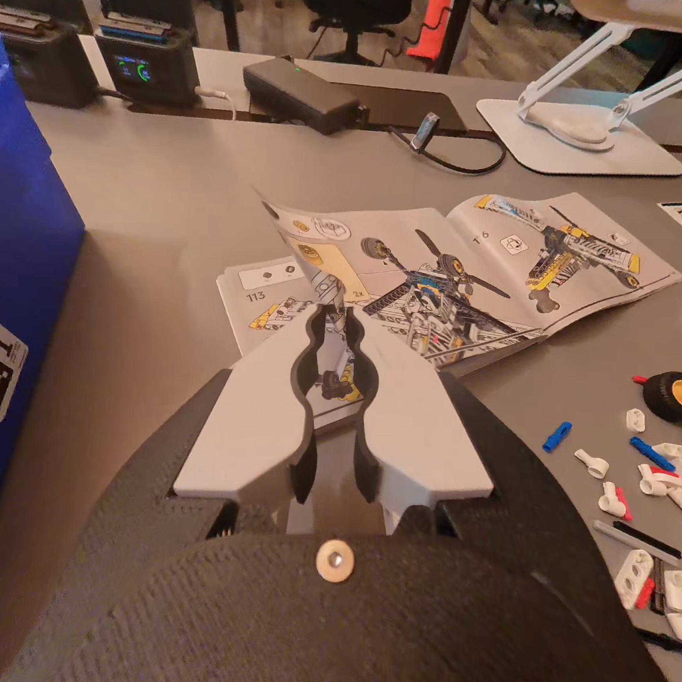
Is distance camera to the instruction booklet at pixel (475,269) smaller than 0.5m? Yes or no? Yes.
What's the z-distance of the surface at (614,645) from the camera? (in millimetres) Maybe 45mm.
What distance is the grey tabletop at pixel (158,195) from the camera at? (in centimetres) Maybe 26.0cm.
